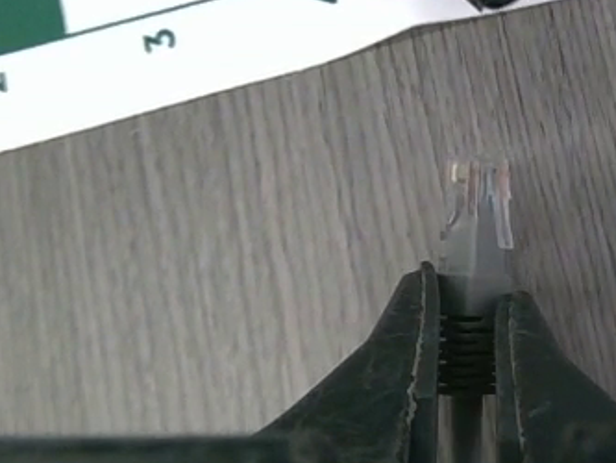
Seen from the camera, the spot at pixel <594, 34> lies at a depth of 16.0 centimeters.
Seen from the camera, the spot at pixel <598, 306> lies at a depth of 15.1 centimeters.
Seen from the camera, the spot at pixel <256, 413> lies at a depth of 16.5 centimeters.
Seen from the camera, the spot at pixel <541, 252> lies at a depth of 15.6 centimeters.
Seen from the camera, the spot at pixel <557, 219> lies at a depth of 15.6 centimeters.
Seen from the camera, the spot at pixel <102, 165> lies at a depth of 18.1 centimeters.
